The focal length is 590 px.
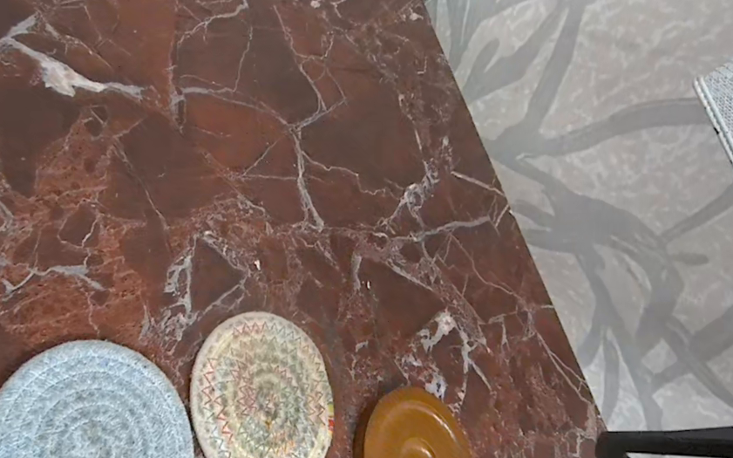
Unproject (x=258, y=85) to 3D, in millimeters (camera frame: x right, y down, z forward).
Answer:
(-87, -104, 459)

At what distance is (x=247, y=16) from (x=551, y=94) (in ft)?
1.19

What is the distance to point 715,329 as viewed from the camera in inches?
24.50

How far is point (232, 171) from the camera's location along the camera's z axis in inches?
16.16

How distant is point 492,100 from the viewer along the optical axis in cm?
72.8

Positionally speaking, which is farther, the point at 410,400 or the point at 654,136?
the point at 654,136

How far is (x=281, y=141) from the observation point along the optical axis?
45.4 centimetres

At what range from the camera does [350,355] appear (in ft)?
1.39

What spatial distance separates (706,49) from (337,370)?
44.5cm

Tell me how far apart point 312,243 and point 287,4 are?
21.0cm

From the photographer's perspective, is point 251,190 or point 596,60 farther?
point 596,60

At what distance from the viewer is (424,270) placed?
20.37 inches

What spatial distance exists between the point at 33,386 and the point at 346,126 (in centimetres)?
32.4

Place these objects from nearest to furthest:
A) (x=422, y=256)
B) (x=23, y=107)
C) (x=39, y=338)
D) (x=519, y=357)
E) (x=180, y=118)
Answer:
1. (x=39, y=338)
2. (x=23, y=107)
3. (x=180, y=118)
4. (x=422, y=256)
5. (x=519, y=357)

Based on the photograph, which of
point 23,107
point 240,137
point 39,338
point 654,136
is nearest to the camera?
point 39,338

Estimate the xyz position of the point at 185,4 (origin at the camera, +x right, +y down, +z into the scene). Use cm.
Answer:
(-13.9, -15.6, 43.6)

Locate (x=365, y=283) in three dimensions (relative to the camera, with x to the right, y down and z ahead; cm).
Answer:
(-0.4, 4.0, 46.1)

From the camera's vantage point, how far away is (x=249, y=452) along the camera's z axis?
0.33m

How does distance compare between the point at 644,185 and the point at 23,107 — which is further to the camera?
the point at 644,185

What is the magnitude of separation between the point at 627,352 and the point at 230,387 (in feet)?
1.62

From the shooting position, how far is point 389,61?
59.3cm

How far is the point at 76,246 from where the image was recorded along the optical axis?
313mm

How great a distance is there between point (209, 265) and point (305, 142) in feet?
0.47
